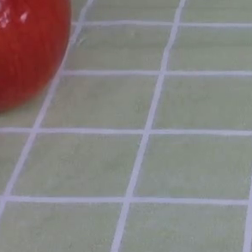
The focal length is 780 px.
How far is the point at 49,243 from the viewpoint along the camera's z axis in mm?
293

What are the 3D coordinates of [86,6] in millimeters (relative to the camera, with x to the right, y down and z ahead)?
(-19, -61, 408)

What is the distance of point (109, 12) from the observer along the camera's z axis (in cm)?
40.1

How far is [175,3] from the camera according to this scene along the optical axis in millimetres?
398

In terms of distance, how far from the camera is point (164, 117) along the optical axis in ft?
1.094

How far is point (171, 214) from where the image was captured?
0.292m

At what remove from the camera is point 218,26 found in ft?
1.240

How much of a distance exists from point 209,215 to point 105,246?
3.9cm

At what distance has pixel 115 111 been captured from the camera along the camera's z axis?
34.2cm

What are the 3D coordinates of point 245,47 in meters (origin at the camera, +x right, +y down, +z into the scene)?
(0.055, -0.037, 0.361)

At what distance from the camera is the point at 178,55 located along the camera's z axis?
1.198ft

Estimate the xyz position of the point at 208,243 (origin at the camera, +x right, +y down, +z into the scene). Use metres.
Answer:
(0.029, 0.042, 0.278)

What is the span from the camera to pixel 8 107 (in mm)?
344
